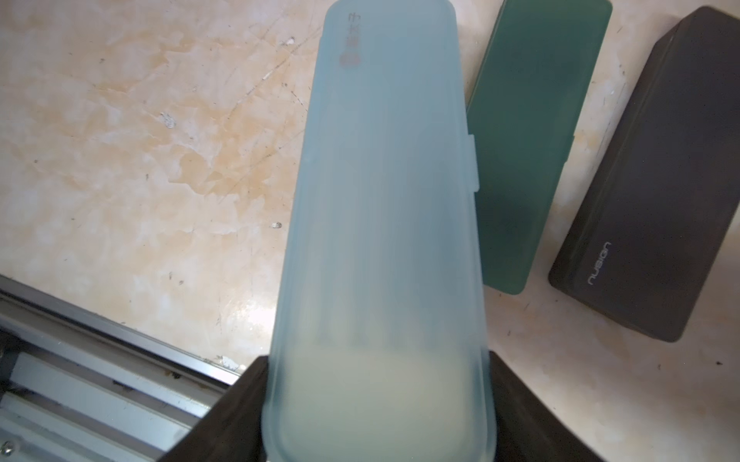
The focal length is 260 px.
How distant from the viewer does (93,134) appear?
222 millimetres

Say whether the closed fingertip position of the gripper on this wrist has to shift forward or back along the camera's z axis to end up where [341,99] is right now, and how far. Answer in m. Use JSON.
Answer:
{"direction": "forward", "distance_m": 0.028}

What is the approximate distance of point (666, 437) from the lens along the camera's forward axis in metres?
0.17

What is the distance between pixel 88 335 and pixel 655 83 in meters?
0.45

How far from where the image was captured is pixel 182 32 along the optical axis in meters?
0.23

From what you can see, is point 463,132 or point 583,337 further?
point 583,337

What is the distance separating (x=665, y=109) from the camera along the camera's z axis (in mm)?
167

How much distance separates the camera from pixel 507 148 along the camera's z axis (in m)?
0.17

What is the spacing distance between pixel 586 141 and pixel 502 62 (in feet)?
0.28

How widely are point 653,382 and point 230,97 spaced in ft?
1.22

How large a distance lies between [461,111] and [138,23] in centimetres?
29.7

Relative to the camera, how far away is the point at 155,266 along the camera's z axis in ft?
0.68

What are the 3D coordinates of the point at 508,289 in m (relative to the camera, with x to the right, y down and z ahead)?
(0.085, 0.036, 0.162)

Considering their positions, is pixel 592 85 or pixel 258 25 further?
pixel 258 25

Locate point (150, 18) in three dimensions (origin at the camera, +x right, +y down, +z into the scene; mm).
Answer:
(-197, -174, 230)

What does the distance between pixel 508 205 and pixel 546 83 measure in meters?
0.08

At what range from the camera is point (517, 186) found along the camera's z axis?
0.550ft

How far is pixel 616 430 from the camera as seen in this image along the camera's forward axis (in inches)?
6.86

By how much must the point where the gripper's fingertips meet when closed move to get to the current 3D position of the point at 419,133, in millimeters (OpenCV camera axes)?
(21, -91, 22)

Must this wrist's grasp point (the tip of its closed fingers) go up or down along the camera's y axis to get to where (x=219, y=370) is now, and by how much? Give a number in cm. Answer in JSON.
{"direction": "down", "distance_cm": 5.1}

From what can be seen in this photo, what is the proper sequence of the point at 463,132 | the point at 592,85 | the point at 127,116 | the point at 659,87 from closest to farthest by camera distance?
the point at 463,132, the point at 659,87, the point at 592,85, the point at 127,116

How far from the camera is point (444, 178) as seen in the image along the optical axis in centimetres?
11.0

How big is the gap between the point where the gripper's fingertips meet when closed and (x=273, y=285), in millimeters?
130

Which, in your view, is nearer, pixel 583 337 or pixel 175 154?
pixel 583 337

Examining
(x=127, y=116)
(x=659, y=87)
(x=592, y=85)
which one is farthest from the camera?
(x=127, y=116)

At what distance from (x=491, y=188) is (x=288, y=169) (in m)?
0.15

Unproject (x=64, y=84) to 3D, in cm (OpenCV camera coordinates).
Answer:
(-27.2, -11.8, 22.9)
